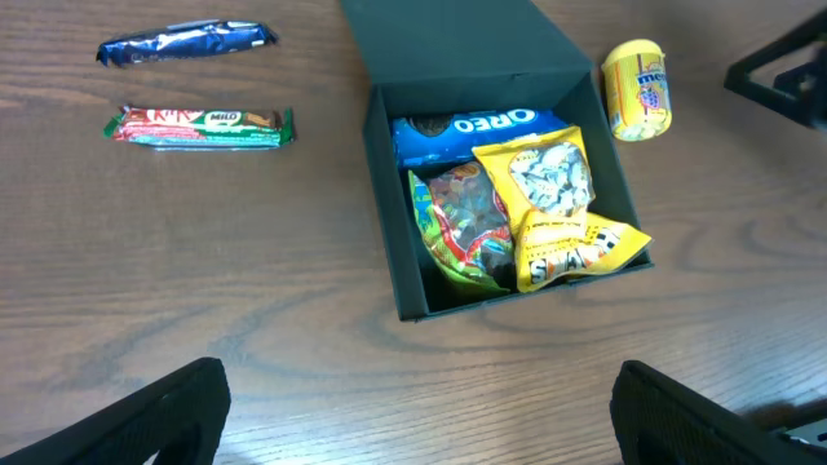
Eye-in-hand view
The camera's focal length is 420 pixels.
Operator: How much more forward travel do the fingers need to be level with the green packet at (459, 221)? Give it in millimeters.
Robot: Around 256 mm forward.
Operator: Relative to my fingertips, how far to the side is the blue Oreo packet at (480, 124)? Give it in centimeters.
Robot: Just about 5.5 cm right.
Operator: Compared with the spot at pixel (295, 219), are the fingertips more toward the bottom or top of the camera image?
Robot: The fingertips are closer to the bottom edge than the spot at pixel (295, 219).
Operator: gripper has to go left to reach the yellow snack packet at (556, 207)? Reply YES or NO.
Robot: NO
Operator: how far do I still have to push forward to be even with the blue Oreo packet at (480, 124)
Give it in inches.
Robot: About 12.0 in, forward only.
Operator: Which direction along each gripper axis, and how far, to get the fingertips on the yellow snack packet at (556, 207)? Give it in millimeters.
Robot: Go 117 mm right, 63 mm down and 257 mm forward.
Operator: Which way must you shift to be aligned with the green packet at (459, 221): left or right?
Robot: That's right.
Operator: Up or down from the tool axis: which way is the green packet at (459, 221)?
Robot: In the end effector's frame, pointing straight at the green packet at (459, 221) requires the gripper to move down.
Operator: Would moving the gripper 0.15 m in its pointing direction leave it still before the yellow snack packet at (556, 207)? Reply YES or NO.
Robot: YES
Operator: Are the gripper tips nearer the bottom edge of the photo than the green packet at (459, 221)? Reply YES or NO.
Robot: YES.
